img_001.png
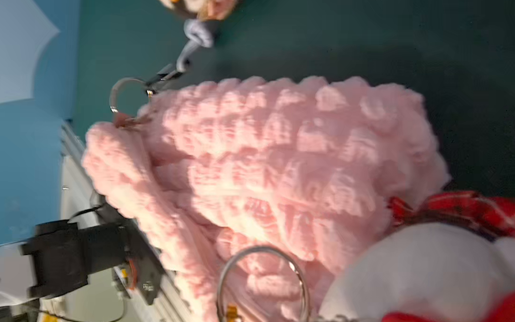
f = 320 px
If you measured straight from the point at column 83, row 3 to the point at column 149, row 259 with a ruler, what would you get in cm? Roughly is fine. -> 41 centimeters
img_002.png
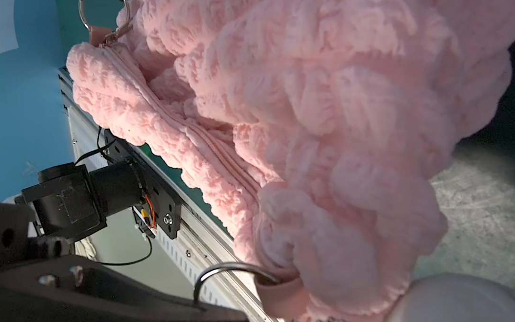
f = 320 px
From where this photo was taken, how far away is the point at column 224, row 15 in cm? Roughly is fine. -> 15 centimeters
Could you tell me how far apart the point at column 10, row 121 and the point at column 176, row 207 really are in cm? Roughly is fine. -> 48 centimeters
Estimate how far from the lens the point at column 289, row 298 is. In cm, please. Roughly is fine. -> 9 centimeters
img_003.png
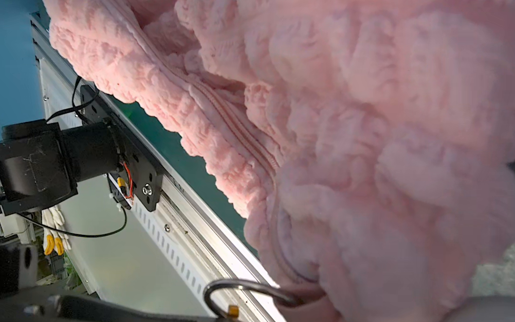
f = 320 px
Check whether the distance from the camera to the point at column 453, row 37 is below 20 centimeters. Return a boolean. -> true
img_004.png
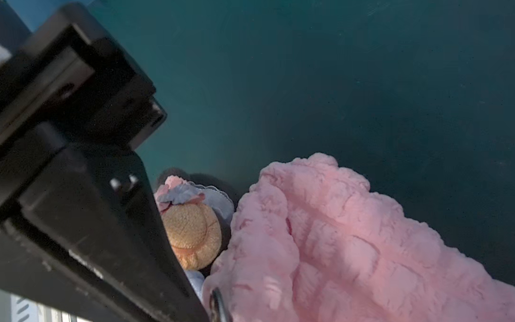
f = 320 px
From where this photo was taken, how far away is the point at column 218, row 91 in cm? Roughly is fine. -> 35 centimeters
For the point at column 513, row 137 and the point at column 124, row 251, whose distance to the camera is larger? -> the point at column 513, row 137
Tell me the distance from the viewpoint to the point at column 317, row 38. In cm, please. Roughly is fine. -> 34 centimeters
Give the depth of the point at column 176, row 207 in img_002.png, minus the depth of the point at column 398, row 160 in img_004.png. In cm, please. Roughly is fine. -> 12 centimeters
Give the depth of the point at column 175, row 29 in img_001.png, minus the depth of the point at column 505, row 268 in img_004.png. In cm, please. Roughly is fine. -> 13 centimeters
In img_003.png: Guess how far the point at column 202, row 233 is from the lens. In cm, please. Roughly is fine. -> 32 centimeters
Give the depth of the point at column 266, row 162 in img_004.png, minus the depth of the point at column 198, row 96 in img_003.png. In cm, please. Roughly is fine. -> 13 centimeters
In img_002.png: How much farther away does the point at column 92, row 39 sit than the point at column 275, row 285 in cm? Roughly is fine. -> 12 centimeters
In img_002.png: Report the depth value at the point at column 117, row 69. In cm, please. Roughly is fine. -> 21 centimeters
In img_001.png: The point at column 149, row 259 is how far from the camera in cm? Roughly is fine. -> 42 centimeters
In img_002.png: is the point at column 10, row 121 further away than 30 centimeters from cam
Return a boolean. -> true
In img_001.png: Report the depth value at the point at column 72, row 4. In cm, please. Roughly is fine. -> 55 centimeters
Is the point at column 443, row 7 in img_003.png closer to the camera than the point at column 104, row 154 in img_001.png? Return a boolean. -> true
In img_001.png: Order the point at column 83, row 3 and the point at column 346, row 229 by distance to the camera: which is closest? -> the point at column 346, row 229
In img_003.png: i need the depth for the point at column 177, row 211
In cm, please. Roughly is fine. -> 35 centimeters
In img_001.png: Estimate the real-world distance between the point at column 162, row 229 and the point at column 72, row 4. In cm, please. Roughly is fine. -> 52 centimeters
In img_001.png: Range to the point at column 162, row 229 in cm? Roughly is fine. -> 22 centimeters
